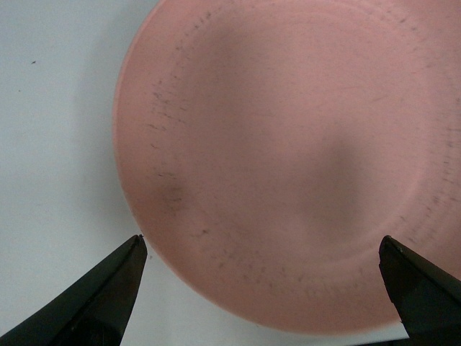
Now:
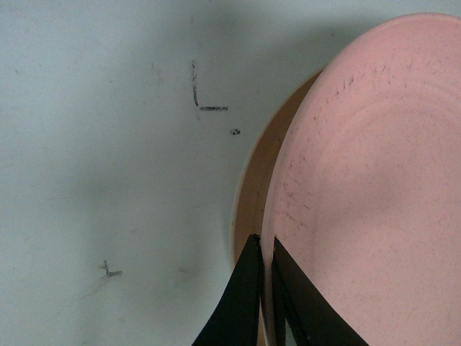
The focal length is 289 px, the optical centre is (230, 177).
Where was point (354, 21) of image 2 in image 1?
out of view
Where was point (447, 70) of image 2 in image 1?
out of view
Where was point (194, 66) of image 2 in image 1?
out of view
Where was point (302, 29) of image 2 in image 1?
out of view
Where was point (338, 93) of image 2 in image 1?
moved
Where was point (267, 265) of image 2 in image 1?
on the gripper
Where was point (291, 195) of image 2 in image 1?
moved
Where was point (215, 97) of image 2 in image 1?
out of view
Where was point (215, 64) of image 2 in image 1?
out of view
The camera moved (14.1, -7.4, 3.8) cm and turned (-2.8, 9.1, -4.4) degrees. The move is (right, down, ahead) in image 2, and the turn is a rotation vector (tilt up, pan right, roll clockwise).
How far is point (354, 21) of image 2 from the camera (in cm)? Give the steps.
Match in image 1: out of view, so can't triangulate
Depth ≈ 18.7 cm
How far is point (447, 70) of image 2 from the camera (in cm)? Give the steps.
Match in image 1: out of view, so can't triangulate
Depth ≈ 15.1 cm
